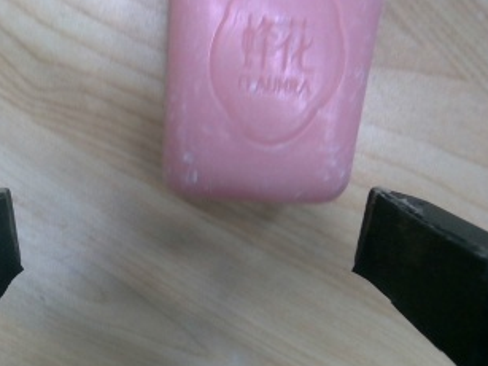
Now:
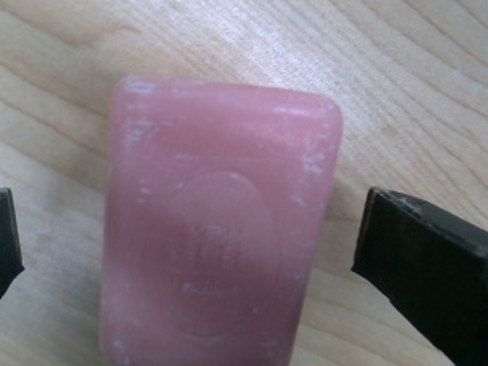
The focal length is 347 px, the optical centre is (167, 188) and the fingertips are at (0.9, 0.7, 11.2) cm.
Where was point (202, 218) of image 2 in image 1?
[268, 10]
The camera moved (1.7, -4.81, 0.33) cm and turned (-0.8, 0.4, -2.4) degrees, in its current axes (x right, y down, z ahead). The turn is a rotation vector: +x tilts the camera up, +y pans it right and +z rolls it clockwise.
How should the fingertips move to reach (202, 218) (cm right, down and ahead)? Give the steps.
In image 1: (268, 10)
Lens distortion: small
With the camera's turn undone = (268, 10) rotated by (0.8, -0.4, 2.4) degrees = (274, 9)
Shift in y = 9 - 218 = -209 px
Pixels from centre = 9 - 188 = -179 px
Depth = (focal length * move down - pixels from centre * move ahead) / shift = (347 * (-4.81) - (-179) * 0.33) / (-209) = (-1669.07 - (-59.07)) / (-209) = -1610 / (-209) = 7.7 cm
Right of the camera = (x - centre x) * depth / focal length = (202 - 167) * 7.7 / 347 = 0.8 cm
Down from the camera = (y - centre y) * depth / focal length = (218 - 188) * 7.7 / 347 = 0.7 cm
From the fingertips = (right, down, depth) - fingertips = (0.8, 0.7, 7.7) - (0.9, 0.7, 11.2) = (-0.1, 0.0, -3.5) cm
Between the fingers? maybe
